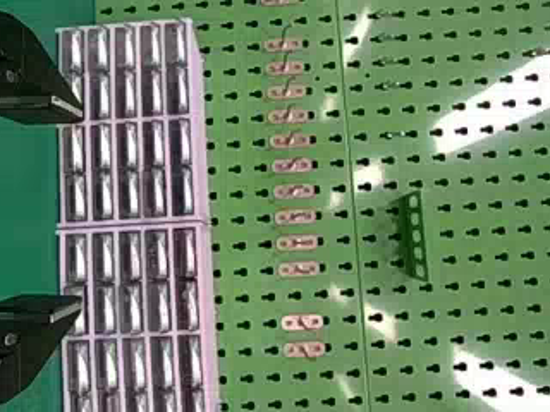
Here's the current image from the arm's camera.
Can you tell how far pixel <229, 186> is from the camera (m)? 0.721 meters
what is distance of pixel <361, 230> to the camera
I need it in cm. 72.8 centimeters
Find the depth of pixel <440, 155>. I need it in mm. 756 millimeters
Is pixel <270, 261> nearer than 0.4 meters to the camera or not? no
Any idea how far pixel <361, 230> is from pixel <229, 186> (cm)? 26.9 centimeters
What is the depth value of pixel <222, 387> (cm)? 68.5 centimeters
